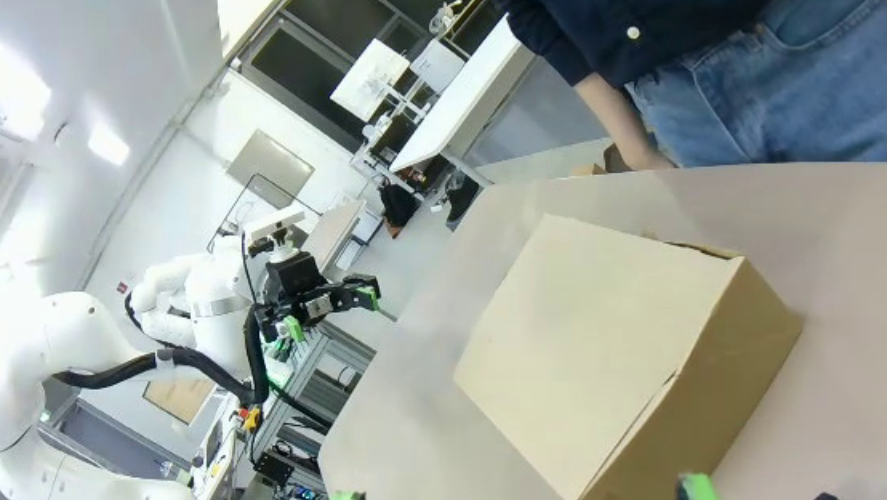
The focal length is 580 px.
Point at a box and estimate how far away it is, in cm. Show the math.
Location: (623, 350)
Opposite edges: (544, 478), (690, 248)
Apparent size = sqrt((690 - 544)**2 + (478 - 248)**2) = 272 px
Real size ~ 18.1 cm
Depth = focal length * real size / apparent size = 580 * 18.1 / 272 = 38.6 cm
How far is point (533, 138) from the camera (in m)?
3.698
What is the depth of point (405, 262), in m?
4.177
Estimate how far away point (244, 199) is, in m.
5.355
